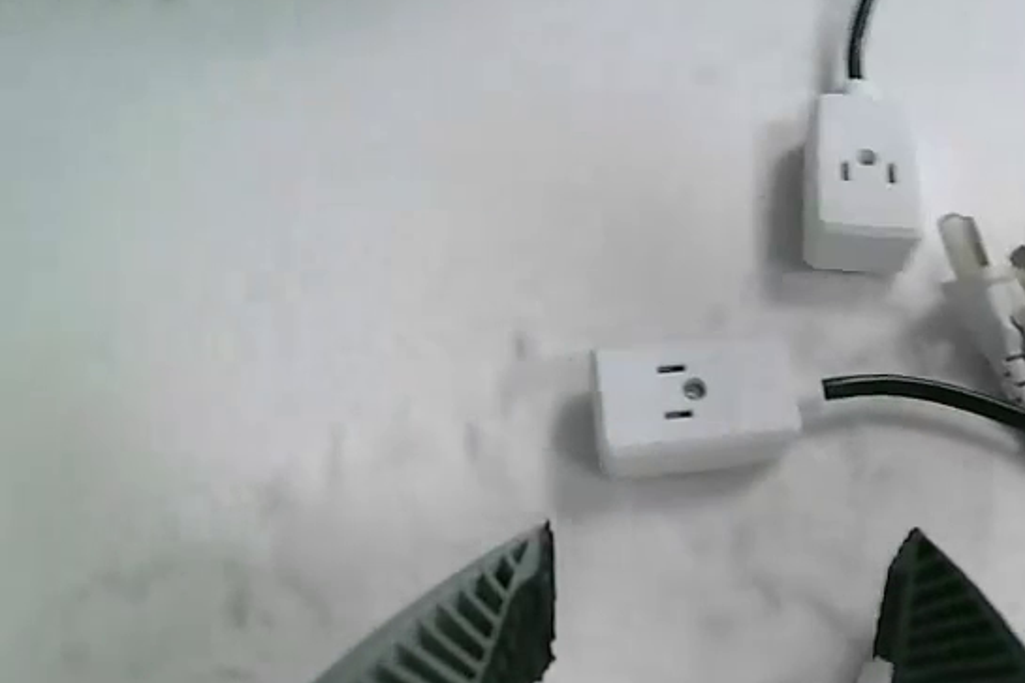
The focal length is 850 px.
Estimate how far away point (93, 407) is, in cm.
23.2
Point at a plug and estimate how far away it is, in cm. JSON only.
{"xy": [696, 405], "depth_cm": 20.4}
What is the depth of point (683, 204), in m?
0.25
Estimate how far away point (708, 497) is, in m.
0.22
